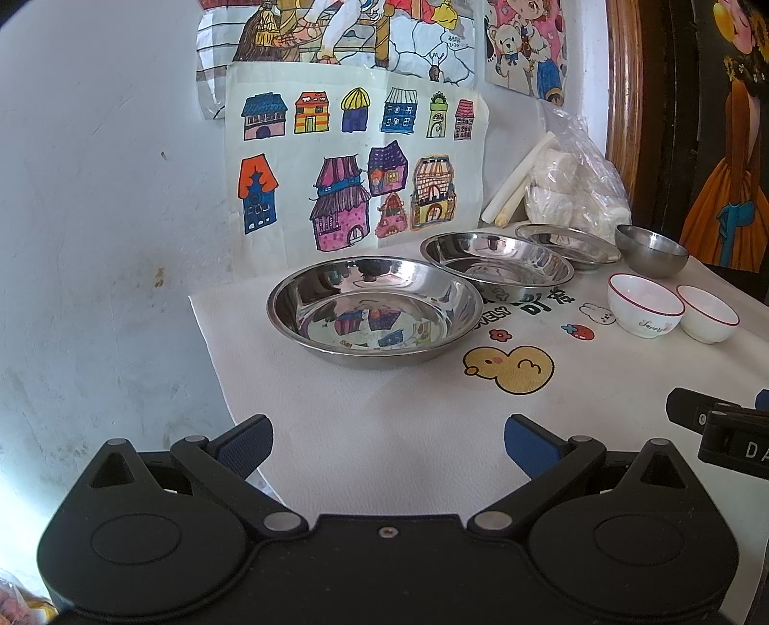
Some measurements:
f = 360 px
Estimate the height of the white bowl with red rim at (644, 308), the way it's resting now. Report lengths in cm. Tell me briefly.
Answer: As it sits, the white bowl with red rim at (644, 308) is 3.7 cm tall.
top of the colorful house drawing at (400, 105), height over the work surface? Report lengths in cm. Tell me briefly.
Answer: The top of the colorful house drawing at (400, 105) is 20.3 cm above the work surface.
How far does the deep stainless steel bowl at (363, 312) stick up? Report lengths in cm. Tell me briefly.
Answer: As it sits, the deep stainless steel bowl at (363, 312) is 3.0 cm tall.
